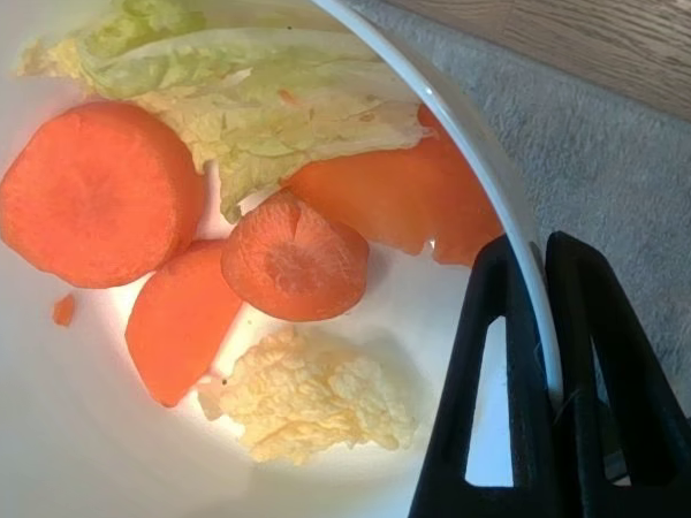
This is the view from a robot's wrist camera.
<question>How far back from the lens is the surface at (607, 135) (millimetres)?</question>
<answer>657mm from the camera.</answer>
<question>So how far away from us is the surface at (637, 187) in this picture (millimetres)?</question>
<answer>It's roughly 656mm from the lens.</answer>
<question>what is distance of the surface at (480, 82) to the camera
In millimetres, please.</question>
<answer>That's 685mm.</answer>
